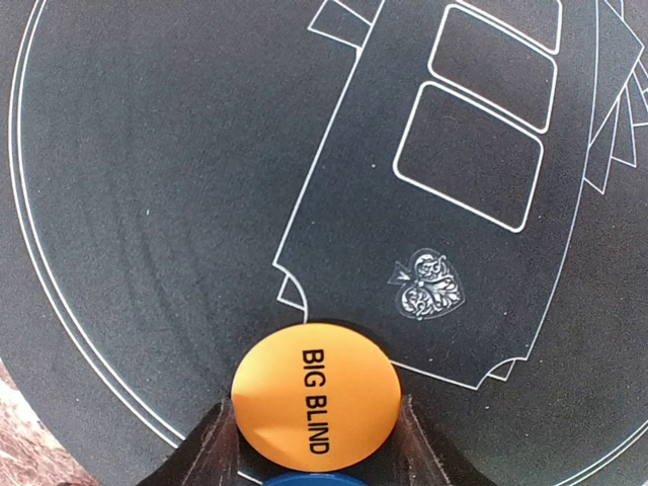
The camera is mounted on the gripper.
**Question:** distance from the point at column 597, row 316 to the point at column 211, row 289 in centimetres? Answer in a sentence.
**Answer:** That's roughly 13.2 centimetres.

**Question:** Please determine how far apart the point at column 159, row 36 and the point at column 317, row 193 are. Measure in centimetres. Tell me briefly.
**Answer:** Best guess: 7.6 centimetres.

**Question:** What's the distance from my viewpoint to the point at column 597, row 316 in centimetres? Tell me briefly.
**Answer:** Around 9.4 centimetres.

**Question:** How much distance separates the camera from the point at column 111, row 368 in centimetres? Tell me briefly.
**Answer:** Around 9.5 centimetres.

